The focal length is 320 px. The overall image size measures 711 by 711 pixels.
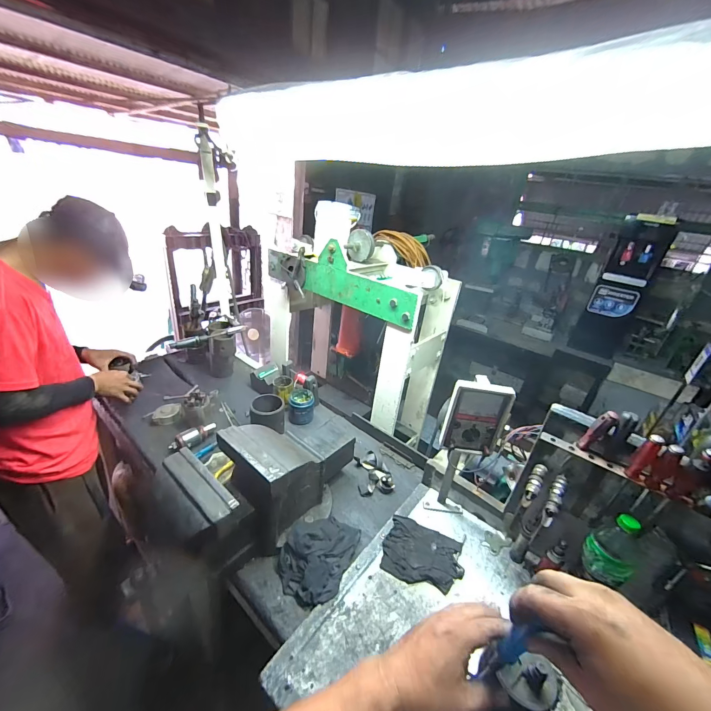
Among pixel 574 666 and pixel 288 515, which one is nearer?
pixel 574 666

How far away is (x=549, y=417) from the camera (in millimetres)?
685

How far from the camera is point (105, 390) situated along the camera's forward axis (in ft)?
3.335

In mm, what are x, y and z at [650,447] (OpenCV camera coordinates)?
(512, 160, 556)

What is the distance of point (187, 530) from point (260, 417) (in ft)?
1.780

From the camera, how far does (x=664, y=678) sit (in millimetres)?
226

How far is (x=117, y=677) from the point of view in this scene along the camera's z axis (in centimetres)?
104.2

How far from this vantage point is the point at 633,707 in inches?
9.16

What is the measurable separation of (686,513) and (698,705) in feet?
1.765

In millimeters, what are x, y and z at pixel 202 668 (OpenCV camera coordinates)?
(-522, 1071, 1096)

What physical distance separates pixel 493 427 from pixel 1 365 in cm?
114.5

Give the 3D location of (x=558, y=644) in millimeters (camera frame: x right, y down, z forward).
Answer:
(179, 255, 282)

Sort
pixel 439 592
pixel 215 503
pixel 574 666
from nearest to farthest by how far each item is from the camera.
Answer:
pixel 574 666 → pixel 215 503 → pixel 439 592

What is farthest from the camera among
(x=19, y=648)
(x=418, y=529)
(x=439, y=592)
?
(x=19, y=648)

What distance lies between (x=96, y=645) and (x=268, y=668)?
3.021 ft

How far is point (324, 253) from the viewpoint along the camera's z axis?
1.221 m

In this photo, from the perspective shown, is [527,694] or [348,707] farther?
[527,694]

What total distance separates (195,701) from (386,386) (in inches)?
47.88

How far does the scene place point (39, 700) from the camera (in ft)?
3.438

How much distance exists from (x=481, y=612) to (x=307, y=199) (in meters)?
2.748

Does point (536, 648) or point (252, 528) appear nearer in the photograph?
point (536, 648)

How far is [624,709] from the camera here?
0.777 ft

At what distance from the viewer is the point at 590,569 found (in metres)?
0.642
